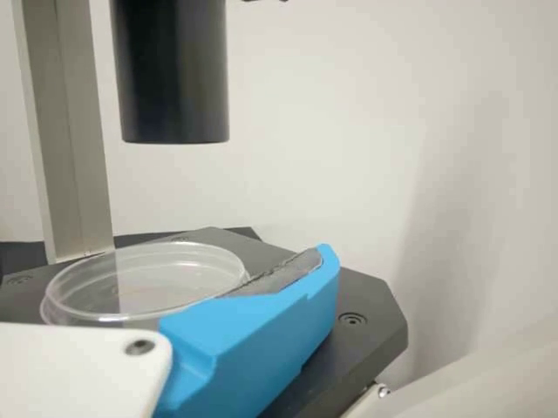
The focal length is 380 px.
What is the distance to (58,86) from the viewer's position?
23.9 cm

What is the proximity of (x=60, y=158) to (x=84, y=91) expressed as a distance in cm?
4.6

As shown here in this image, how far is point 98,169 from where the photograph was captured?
0.265m

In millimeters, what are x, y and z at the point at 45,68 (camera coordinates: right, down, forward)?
(-142, -85, 233)

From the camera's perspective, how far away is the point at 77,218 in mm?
264

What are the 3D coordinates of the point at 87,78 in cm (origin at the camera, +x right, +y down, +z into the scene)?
(-12.4, -8.4, 24.9)

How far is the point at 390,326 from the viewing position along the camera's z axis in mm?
157

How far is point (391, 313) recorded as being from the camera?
6.46 inches

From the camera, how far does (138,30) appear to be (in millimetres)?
144

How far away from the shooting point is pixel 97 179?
0.267 m

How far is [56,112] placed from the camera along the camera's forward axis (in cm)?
24.1

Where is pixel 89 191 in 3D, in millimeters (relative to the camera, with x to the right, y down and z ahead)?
(-132, -12, 265)

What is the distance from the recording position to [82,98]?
0.816ft
